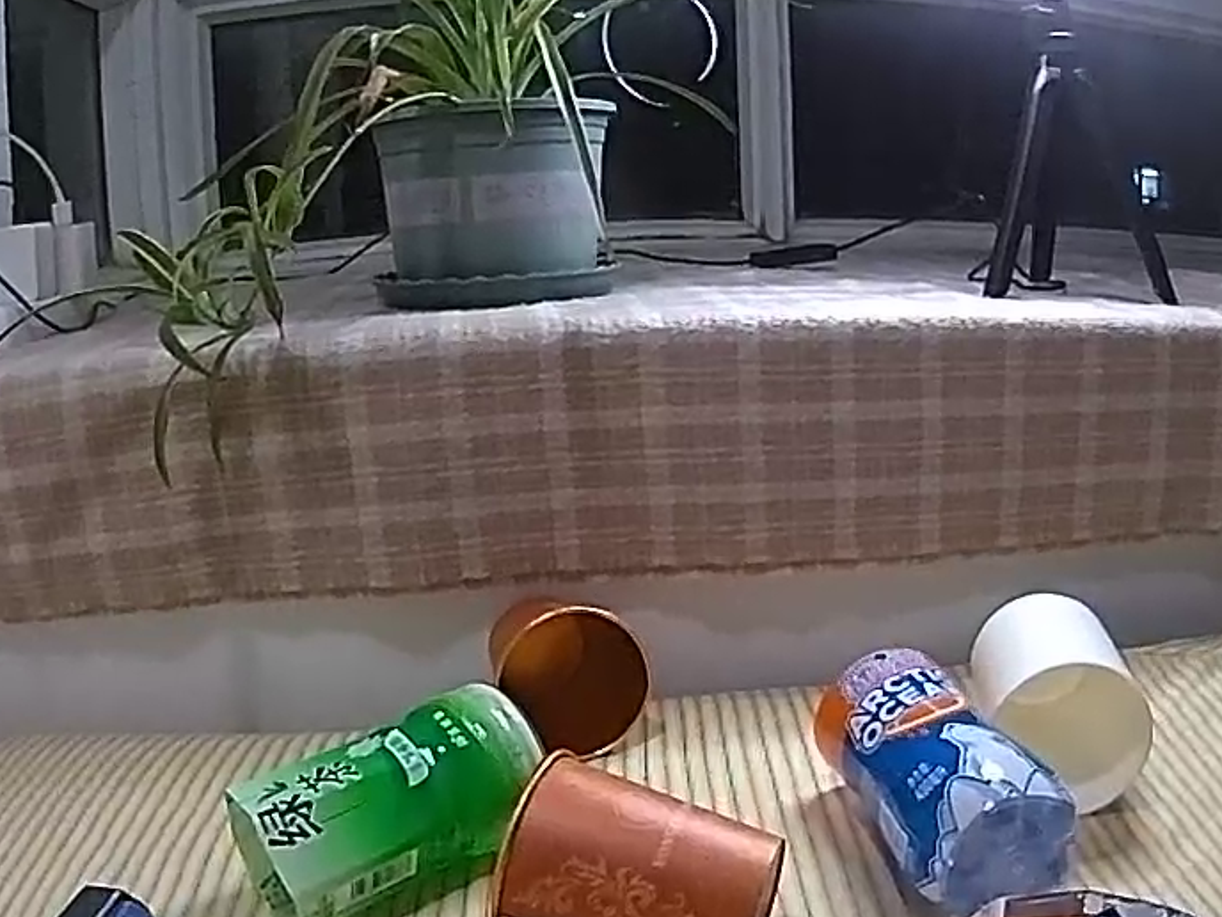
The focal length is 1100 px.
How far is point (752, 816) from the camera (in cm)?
45.1
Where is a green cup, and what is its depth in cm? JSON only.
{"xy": [396, 816], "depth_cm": 38.6}
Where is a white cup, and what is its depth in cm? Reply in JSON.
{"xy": [1057, 686], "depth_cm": 41.5}
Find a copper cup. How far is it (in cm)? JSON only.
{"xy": [622, 871], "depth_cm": 33.7}
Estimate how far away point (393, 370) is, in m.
0.509
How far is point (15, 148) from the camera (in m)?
0.800
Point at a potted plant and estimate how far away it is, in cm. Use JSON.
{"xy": [475, 118], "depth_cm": 55.3}
